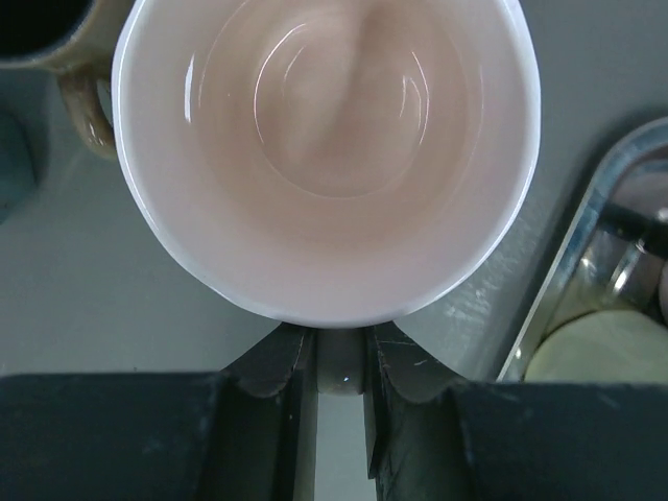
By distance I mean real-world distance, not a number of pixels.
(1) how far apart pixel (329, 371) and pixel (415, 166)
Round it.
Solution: Measured point to point, pixel (329, 371) and pixel (415, 166) are 8 centimetres apart.
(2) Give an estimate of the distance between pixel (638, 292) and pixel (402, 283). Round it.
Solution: As the crow flies, pixel (638, 292) to pixel (402, 283) is 18 centimetres.
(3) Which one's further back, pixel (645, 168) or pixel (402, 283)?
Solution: As for pixel (645, 168) and pixel (402, 283), the farther away is pixel (645, 168).
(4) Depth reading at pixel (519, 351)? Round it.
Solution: In this image, the depth of pixel (519, 351) is roughly 22 centimetres.
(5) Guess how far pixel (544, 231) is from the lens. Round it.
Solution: Looking through the camera, pixel (544, 231) is about 20 centimetres away.
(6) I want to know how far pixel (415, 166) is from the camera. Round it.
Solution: Looking through the camera, pixel (415, 166) is about 15 centimetres away.
